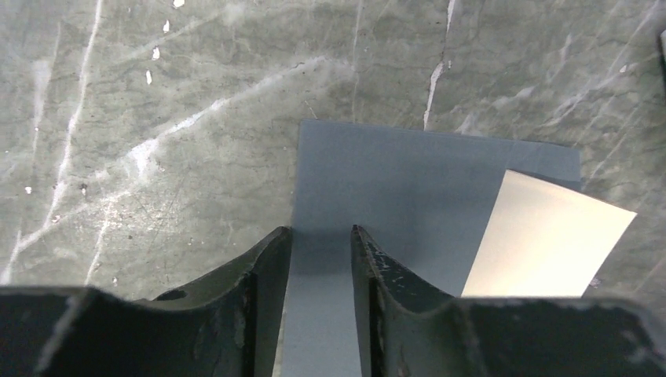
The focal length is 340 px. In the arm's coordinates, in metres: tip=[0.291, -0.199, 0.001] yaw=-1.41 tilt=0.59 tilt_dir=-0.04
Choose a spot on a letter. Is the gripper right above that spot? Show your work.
Letter: at (546, 239)
Where the gripper would land: (317, 226)
Error right in the image ≈ 0.112 m
Error up in the image ≈ -0.011 m
Image right, in the arm's axes = (cos(yaw), sin(yaw)) = (cos(-1.41), sin(-1.41)) = (0.160, -0.987)
Image up, in the arm's axes = (-sin(yaw), cos(yaw)) = (0.987, 0.160)
Move = error right × image right + error up × image up = 0.112 × (0.160, -0.987) + (-0.011) × (0.987, 0.160) = (0.007, -0.112) m
Goal = tip + move = (0.291, -0.199) + (0.007, -0.112) = (0.298, -0.311) m
Distance to move = √(0.007² + (-0.112)²) = 0.112 m
Lined up (within 0.02 m)? 0.112 ≥ 0.02, so no
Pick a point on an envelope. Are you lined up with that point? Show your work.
Envelope: at (424, 181)
Where the gripper would land: (317, 226)
Error right in the image ≈ 0.048 m
Error up in the image ≈ 0.021 m
Image right, in the arm's axes = (cos(yaw), sin(yaw)) = (cos(-1.41), sin(-1.41)) = (0.160, -0.987)
Image up, in the arm's axes = (-sin(yaw), cos(yaw)) = (0.987, 0.160)
Move = error right × image right + error up × image up = 0.048 × (0.160, -0.987) + 0.021 × (0.987, 0.160) = (0.028, -0.044) m
Goal = tip + move = (0.291, -0.199) + (0.028, -0.044) = (0.319, -0.243) m
Distance to move = √(0.028² + (-0.044)²) = 0.052 m
Lined up (within 0.02 m)? 0.052 ≥ 0.02, so no
